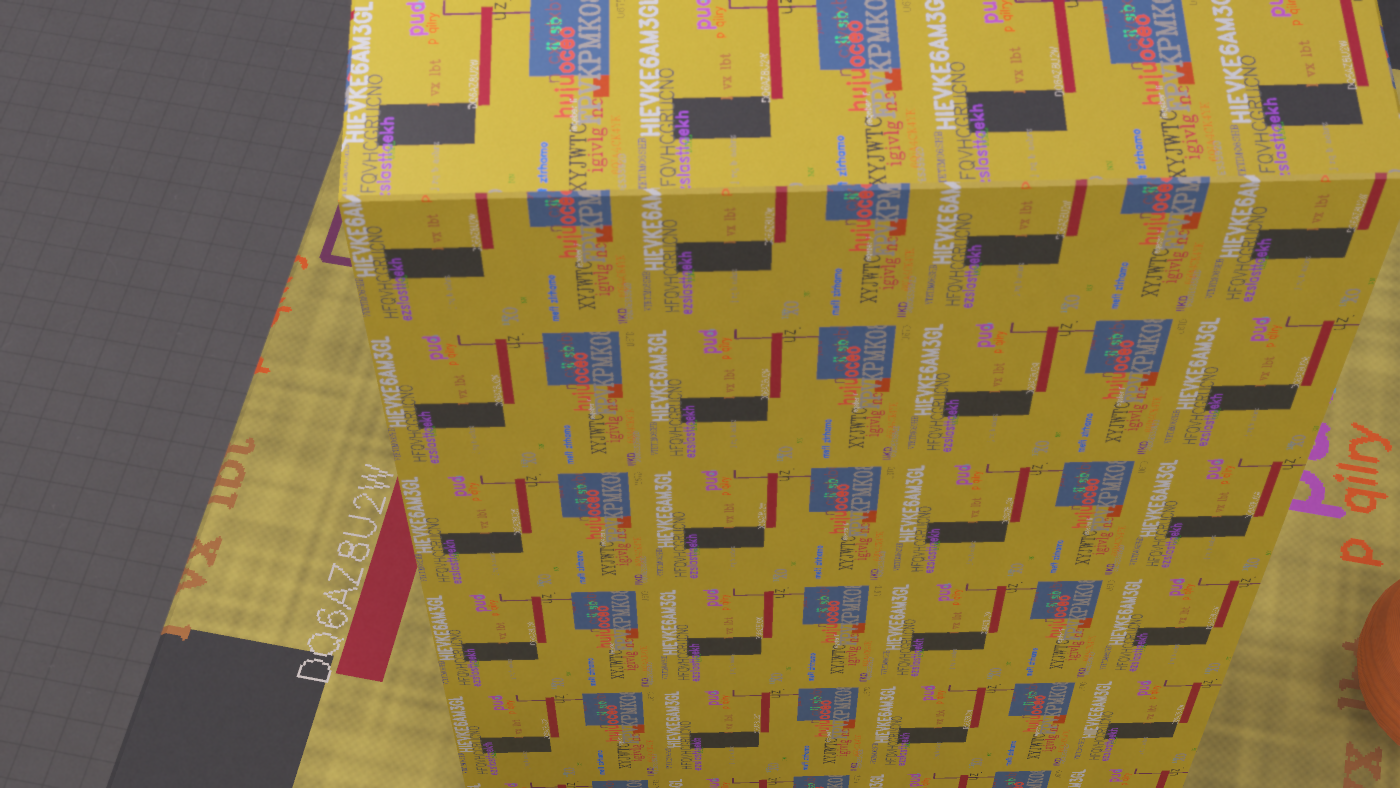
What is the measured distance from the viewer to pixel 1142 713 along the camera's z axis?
64.0 centimetres

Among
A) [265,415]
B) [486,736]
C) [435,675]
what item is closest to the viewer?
[486,736]

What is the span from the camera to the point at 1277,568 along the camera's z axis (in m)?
0.723

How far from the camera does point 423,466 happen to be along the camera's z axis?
0.528m

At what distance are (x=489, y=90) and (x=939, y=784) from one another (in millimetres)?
286

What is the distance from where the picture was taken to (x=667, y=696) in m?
0.625

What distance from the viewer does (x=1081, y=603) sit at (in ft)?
1.928

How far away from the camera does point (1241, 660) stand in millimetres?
708

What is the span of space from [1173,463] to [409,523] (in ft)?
0.541

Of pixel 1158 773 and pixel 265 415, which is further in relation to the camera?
pixel 265 415

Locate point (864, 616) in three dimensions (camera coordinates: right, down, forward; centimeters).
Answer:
(3.9, 5.2, 59.1)

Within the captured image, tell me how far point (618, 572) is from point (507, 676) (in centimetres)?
6.0

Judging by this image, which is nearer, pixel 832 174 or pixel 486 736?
pixel 832 174

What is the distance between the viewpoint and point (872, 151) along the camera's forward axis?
0.454 m

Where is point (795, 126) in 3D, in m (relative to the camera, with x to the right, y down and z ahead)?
(0.017, -0.049, 0.457)

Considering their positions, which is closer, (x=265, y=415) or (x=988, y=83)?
(x=988, y=83)

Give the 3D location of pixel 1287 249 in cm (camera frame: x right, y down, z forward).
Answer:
(10.9, -2.7, 46.8)

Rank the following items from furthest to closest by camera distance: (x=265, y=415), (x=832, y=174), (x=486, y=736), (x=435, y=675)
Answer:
(x=265, y=415)
(x=435, y=675)
(x=486, y=736)
(x=832, y=174)

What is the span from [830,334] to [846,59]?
5.6 centimetres

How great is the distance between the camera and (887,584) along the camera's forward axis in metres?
0.578

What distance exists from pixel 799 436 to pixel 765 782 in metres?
0.178

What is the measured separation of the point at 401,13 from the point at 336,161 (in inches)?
13.30

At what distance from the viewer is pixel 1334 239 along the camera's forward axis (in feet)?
1.529
